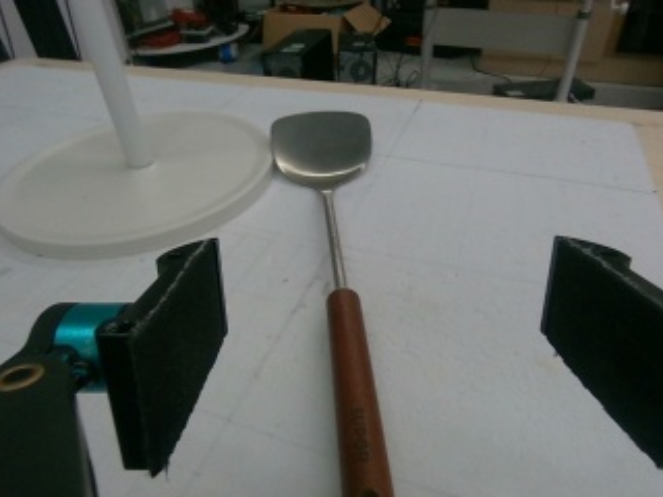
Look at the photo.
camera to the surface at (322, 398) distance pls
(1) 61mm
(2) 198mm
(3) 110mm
(2)
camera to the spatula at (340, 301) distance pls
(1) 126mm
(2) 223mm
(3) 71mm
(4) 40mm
(2)
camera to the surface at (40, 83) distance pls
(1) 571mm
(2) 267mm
(1)
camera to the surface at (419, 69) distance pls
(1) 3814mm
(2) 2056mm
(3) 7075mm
(2)
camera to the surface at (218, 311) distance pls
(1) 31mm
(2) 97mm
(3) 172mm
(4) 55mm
(2)
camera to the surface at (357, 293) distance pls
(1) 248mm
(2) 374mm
(1)
